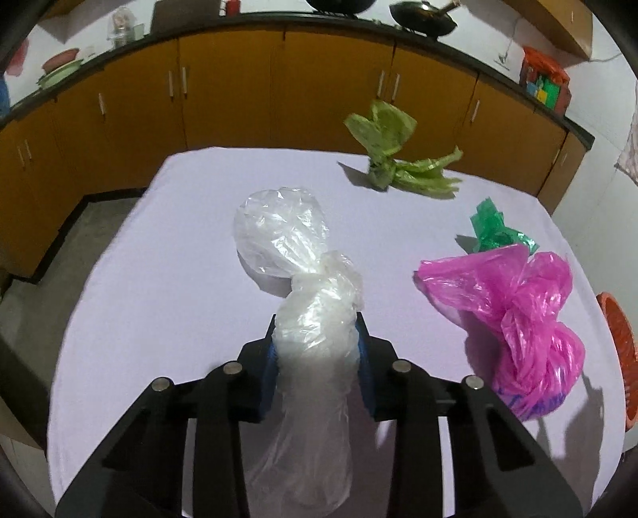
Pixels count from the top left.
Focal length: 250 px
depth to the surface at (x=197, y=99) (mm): 679
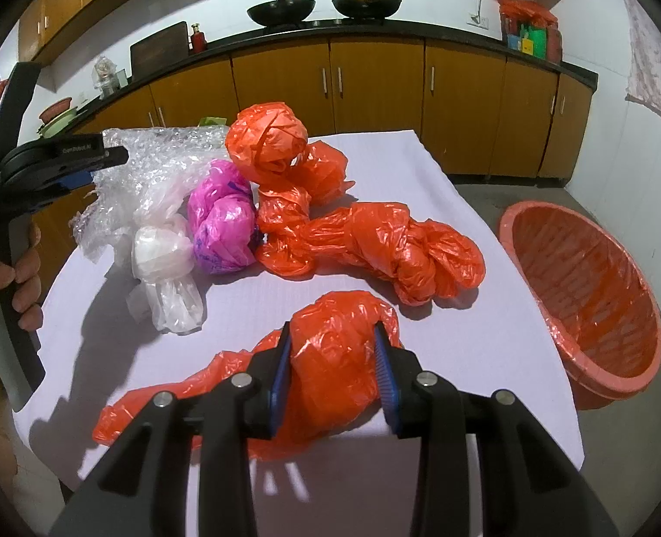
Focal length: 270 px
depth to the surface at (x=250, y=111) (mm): 190
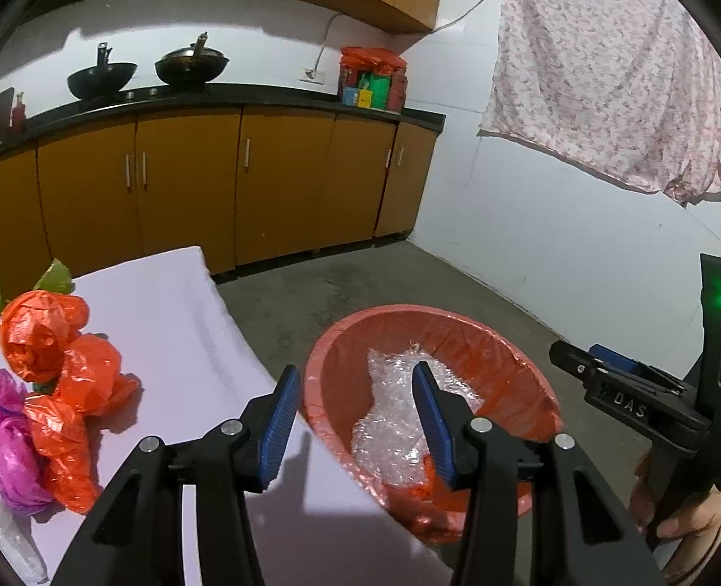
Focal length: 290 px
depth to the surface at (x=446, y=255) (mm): 1700
